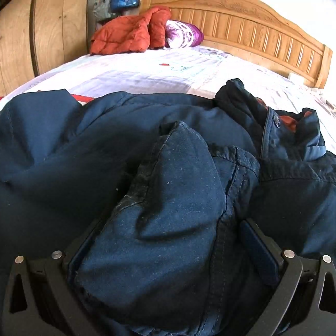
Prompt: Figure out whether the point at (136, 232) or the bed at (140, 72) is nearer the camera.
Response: Of the bed at (140, 72) and the point at (136, 232), the camera is closer to the point at (136, 232).

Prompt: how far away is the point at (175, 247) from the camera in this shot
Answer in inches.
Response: Along the camera's viewing axis, the point at (175, 247) is 2.8 in out.

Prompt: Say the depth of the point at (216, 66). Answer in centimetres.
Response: The z-distance from the camera to the point at (216, 66) is 57.3 cm.

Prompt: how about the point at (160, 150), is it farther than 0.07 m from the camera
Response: Yes.

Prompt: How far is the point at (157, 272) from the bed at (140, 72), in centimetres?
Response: The real-world distance between the point at (157, 272) and the bed at (140, 72) is approximately 47.9 cm.

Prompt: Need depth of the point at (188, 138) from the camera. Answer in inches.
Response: The point at (188, 138) sits 4.0 in from the camera.

